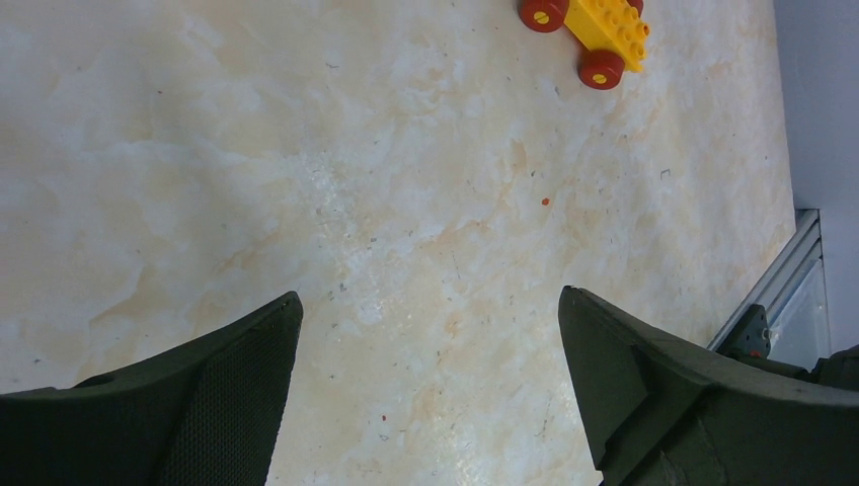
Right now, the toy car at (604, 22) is 0.226 m from the gripper tips.
